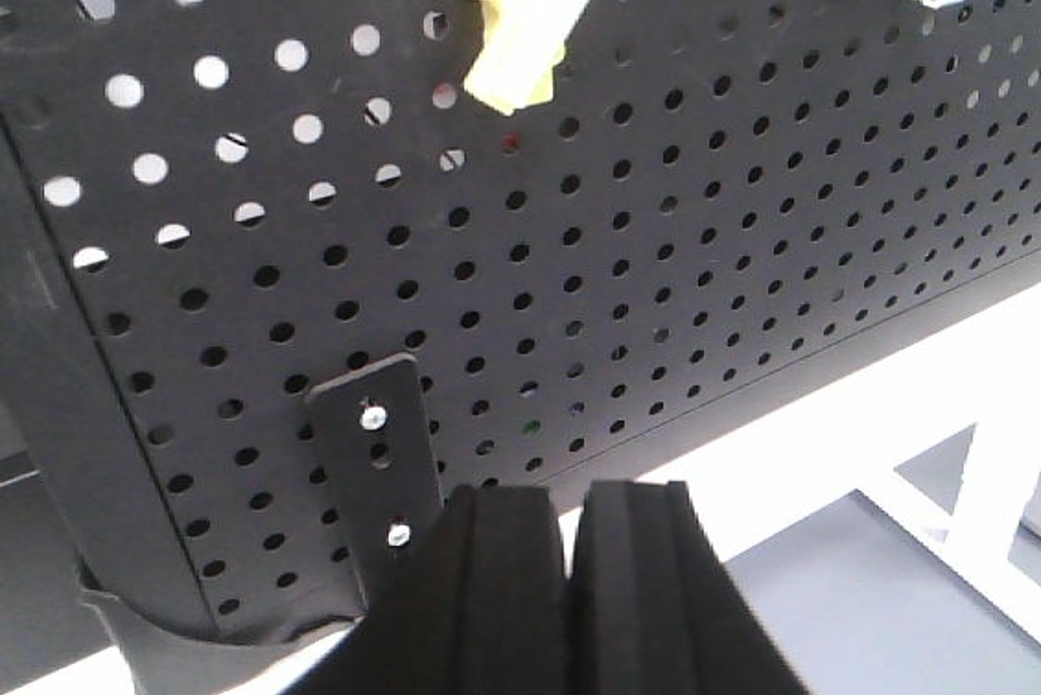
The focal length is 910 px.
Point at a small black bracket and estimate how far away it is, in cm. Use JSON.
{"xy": [371, 426], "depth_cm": 23.8}
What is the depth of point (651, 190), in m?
0.25
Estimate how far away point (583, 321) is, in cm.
26.4
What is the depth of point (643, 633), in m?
0.08
